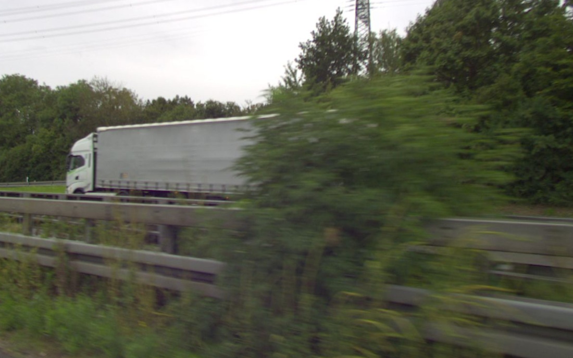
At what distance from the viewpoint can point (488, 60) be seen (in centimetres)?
3065

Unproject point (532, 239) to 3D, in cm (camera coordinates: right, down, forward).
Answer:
(137, 33, 319)

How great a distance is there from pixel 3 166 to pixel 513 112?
2816 inches

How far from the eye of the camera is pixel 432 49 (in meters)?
28.6

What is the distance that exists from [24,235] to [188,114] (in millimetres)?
56128

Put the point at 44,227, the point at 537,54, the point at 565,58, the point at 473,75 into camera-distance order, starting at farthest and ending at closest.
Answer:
the point at 473,75 → the point at 537,54 → the point at 565,58 → the point at 44,227

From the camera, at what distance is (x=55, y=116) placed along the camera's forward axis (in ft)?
233

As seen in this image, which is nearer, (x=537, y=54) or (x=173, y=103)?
(x=537, y=54)

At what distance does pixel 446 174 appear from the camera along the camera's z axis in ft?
12.0

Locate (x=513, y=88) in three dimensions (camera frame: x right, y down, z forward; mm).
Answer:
(10164, -4057, 25307)

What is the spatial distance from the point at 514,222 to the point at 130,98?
237 ft

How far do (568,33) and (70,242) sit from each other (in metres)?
23.5

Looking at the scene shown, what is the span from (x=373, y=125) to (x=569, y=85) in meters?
22.4

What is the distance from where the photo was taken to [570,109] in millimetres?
23800

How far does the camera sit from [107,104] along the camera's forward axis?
6679 centimetres

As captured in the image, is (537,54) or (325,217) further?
(537,54)

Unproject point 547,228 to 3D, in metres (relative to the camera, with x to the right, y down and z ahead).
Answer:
(1.40, 0.26, 3.08)

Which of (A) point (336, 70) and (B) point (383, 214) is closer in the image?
(B) point (383, 214)

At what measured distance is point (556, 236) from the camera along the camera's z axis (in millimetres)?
3123

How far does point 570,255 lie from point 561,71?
26247 millimetres

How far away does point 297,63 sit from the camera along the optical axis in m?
52.9

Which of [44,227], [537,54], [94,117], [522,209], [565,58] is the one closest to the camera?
[522,209]

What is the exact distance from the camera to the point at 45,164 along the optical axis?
68.9 metres
